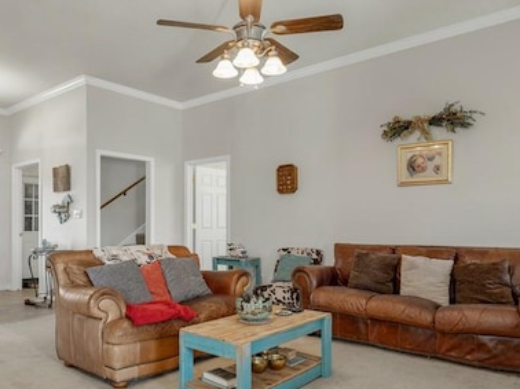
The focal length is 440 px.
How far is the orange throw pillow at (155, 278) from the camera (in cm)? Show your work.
Opposite edges: (148, 262), (162, 301)
Real span: about 33.6 cm
Apparent span = sqrt((162 - 148)^2 + (301 - 262)^2) = 41 px
Distance = focal length * real span / apparent span = 440 * 33.6 / 41 = 360.6 cm
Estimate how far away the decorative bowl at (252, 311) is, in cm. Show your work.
Opposite edges: (237, 309), (272, 309)
Real span: about 22.7 cm
Apparent span = 272 - 237 = 35 px
Distance = focal length * real span / apparent span = 440 * 22.7 / 35 = 285.4 cm
